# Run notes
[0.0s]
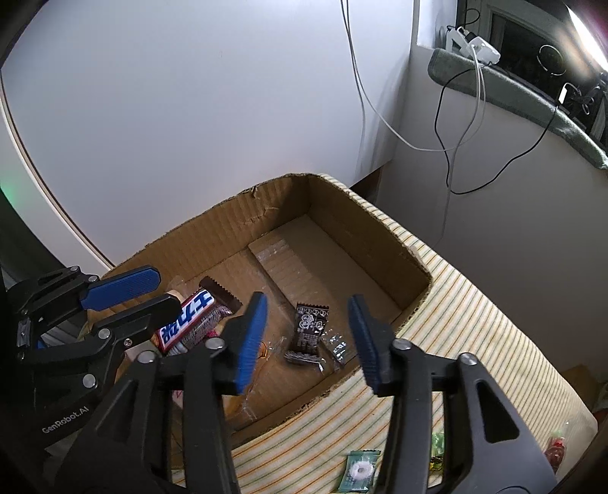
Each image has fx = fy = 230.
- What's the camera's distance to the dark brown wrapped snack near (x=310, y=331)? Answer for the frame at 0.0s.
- Roughly 7.1 inches.
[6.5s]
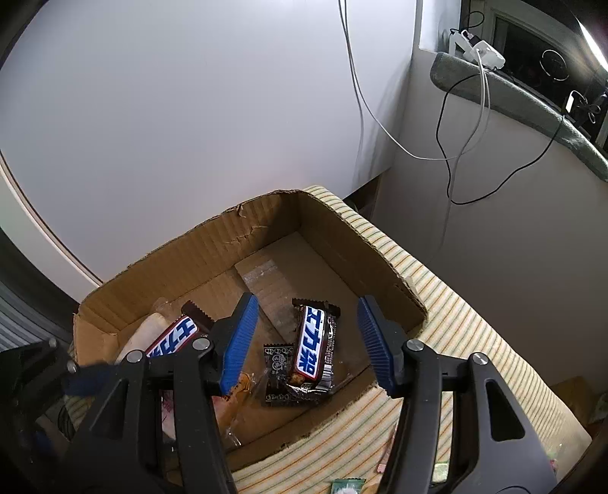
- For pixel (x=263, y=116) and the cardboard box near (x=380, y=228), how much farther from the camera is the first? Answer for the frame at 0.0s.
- Something like 2.8 inches.
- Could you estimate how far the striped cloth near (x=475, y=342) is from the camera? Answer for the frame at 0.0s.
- 6.7 inches.
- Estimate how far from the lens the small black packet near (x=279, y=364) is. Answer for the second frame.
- Roughly 6.4 inches from the viewpoint.
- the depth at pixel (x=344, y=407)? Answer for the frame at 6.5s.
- Pixel (x=344, y=407) sits about 4.1 inches away.
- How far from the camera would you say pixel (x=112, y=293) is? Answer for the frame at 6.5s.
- 6.2 inches, roughly.
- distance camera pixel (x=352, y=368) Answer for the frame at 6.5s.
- That's 6.6 inches.
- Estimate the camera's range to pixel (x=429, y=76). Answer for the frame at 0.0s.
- 13.7 inches from the camera.
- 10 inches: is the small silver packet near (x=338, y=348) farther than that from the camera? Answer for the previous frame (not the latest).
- Nope
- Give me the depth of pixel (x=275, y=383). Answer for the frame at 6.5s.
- Around 6.1 inches.
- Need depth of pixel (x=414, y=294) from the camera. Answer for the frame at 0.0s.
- I'd estimate 6.9 inches.
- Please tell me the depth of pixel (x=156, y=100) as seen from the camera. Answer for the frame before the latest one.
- That's 6.1 inches.
